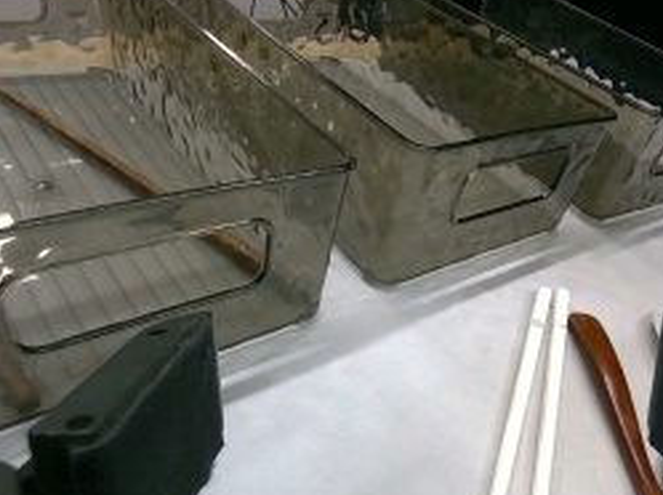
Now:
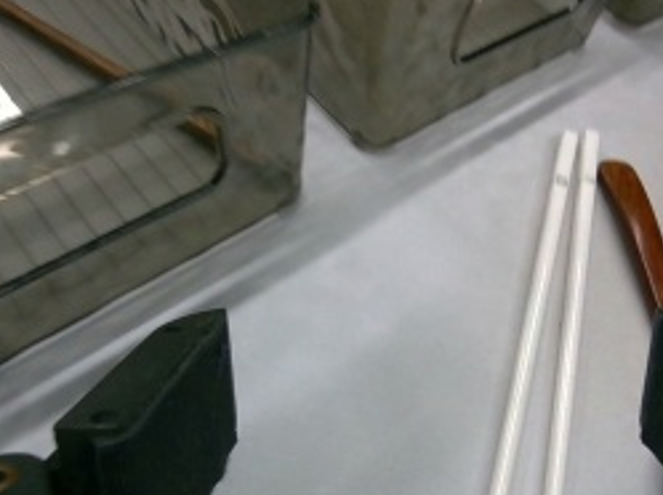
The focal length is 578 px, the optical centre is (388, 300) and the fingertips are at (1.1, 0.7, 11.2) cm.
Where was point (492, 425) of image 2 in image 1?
out of view
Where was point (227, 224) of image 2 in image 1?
[253, 327]
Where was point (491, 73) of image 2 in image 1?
[480, 238]
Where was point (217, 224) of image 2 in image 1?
[244, 325]
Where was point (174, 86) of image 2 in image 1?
[238, 199]
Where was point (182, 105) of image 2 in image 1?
[242, 214]
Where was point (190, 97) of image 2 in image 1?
[249, 209]
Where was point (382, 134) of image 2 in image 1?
[389, 274]
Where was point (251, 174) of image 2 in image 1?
[280, 287]
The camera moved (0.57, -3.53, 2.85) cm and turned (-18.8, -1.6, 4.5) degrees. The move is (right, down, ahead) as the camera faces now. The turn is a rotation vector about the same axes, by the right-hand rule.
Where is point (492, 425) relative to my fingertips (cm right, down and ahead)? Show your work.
Match in image 1: out of view, so can't triangulate
Estimated depth ≈ 18.2 cm
Right of the camera = (x − centre x) × depth / focal length = (492 − 388) × 18.2 / 578 = 3.3 cm
Down from the camera = (y − centre y) × depth / focal length = (425 − 300) × 18.2 / 578 = 3.9 cm
Offset = (right, down, depth) − fingertips = (3.3, 3.9, 18.2) − (1.1, 0.7, 11.2) = (2.2, 3.2, 7.0) cm
Would closing now pinch that exact spot? no
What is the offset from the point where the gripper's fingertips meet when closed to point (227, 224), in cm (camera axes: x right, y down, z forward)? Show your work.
Match in image 1: (253, 327)
Lens distortion: small
With the camera's turn undone = (253, 327) rotated by (18.8, 1.6, -4.5) degrees = (260, 144)
Disparity in y = 144 − 224 = -80 px
Pixels from centre = 144 − 300 = -156 px
Depth = (focal length × move down − pixels from centre × move ahead) / disparity = (578 × (-3.53) − (-156) × 2.85) / (-80) = (-2040.34 − (-444.6)) / (-80) = -1595.74 / (-80) = 19.9 cm
Right of the camera = (x − centre x) × depth / focal length = (227 − 388) × 19.9 / 578 = -5.5 cm
Down from the camera = (y − centre y) × depth / focal length = (224 − 300) × 19.9 / 578 = -2.6 cm
Offset = (right, down, depth) − fingertips = (-5.5, -2.6, 19.9) − (1.1, 0.7, 11.2) = (-6.6, -3.3, 8.7) cm
Would closing now pinch that exact spot? no
